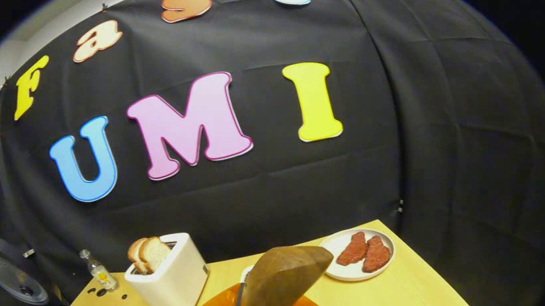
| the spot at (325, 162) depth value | 71.4 centimeters |
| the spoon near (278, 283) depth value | 6.6 centimeters |
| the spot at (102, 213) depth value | 57.8 centimeters |
